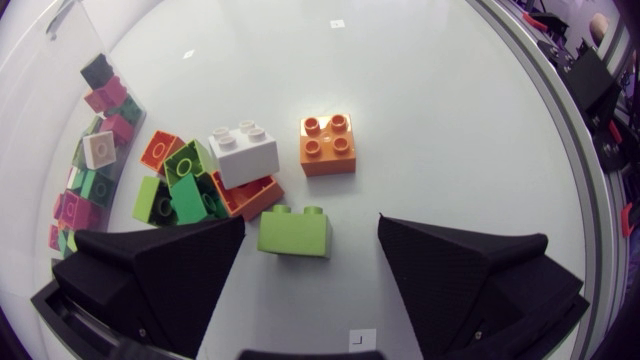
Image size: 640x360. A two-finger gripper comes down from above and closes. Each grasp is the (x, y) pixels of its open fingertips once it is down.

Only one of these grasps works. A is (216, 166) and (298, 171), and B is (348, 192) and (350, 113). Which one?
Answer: B

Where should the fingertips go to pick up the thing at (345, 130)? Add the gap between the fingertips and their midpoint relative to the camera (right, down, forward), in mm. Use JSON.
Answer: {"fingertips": [[287, 152], [370, 145]], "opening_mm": 53, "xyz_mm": [12, -9, 144]}

